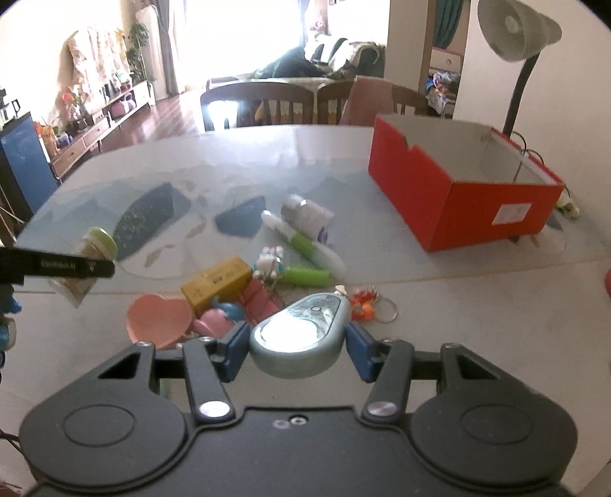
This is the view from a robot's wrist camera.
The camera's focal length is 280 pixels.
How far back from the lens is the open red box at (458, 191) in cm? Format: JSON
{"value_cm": 25.4}
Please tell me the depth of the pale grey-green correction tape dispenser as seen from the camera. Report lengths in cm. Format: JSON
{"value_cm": 11.6}
